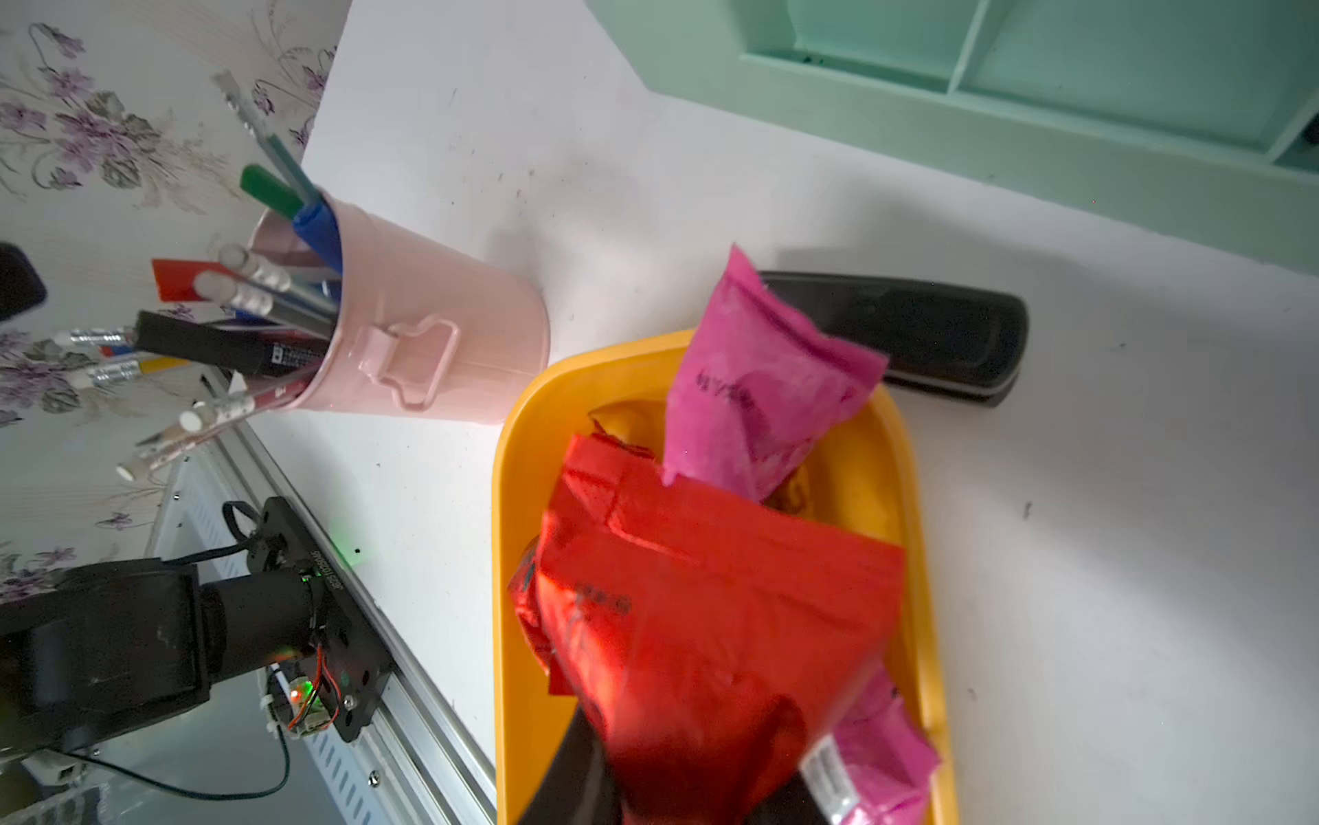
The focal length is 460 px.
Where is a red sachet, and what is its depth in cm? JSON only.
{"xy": [707, 614], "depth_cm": 6.9}
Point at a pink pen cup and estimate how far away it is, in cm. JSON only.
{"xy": [442, 333], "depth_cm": 21.3}
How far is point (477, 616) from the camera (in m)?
0.286
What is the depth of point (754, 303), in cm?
12.5
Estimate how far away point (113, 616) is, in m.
0.262
